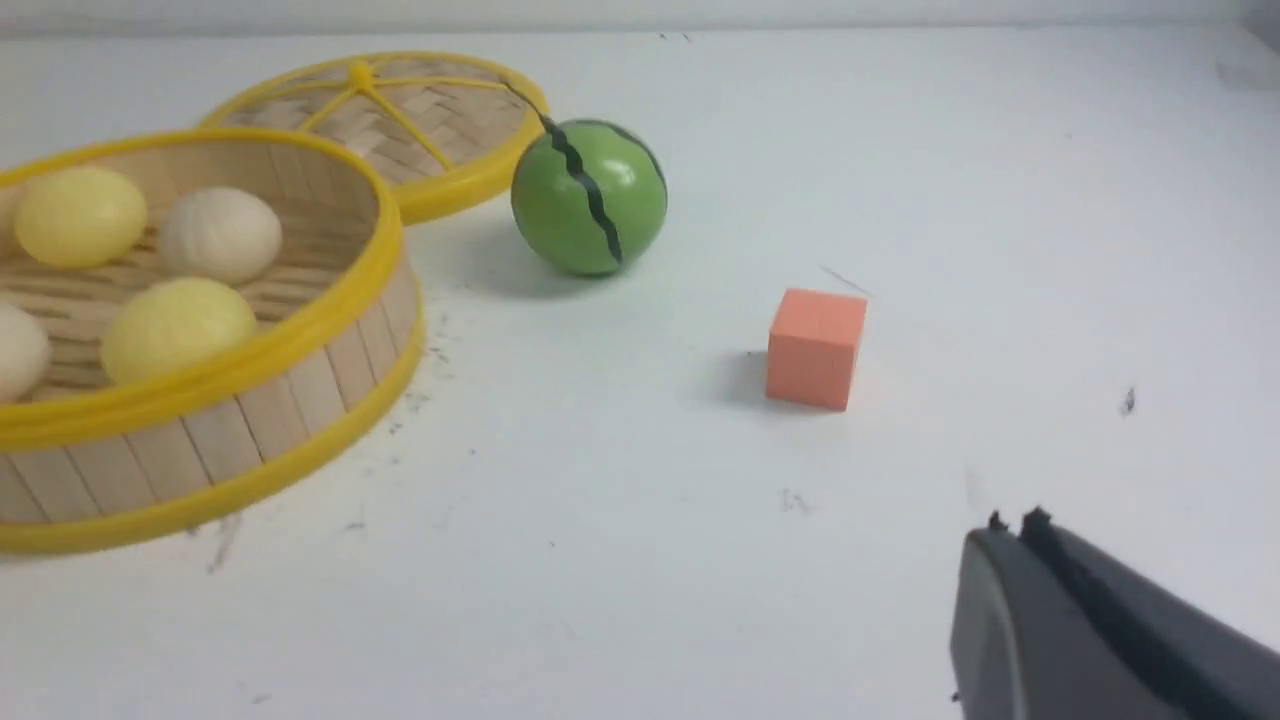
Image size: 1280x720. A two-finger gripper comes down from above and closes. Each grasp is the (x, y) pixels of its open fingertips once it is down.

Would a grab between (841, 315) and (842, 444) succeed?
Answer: Yes

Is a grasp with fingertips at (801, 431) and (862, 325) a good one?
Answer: Yes

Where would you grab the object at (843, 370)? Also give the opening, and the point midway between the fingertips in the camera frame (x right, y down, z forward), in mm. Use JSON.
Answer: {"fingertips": [[749, 359], [889, 384]], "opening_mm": 56, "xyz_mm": [64, -2, 363]}

